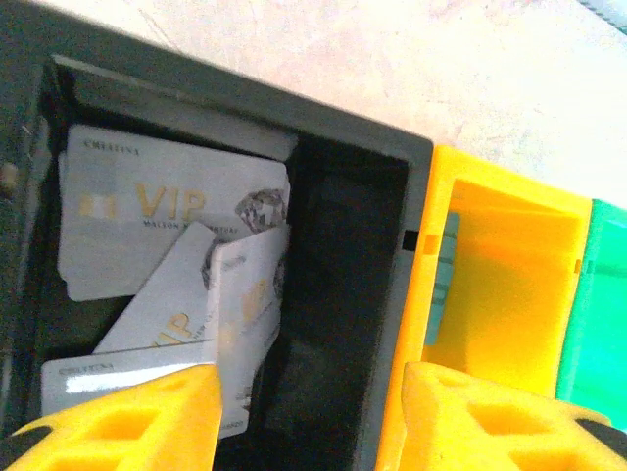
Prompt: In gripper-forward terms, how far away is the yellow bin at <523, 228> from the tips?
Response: 12 centimetres

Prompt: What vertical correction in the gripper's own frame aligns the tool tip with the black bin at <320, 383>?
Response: down 5 centimetres

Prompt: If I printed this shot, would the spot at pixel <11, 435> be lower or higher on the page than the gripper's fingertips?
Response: lower

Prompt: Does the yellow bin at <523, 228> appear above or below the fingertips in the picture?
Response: above

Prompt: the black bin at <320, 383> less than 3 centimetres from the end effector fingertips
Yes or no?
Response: no

